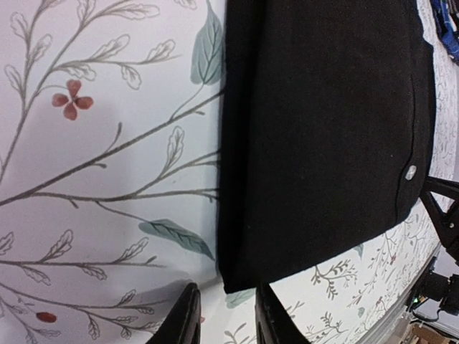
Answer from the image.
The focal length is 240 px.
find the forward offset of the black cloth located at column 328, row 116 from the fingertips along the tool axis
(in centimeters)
5 cm
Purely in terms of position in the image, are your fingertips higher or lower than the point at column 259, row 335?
higher
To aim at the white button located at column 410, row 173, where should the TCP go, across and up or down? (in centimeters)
17 cm to the right and 1 cm up
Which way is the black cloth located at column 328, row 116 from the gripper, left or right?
right
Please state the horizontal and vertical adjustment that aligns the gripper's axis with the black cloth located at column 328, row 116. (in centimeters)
5 cm to the right and 6 cm up
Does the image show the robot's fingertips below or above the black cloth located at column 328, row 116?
below
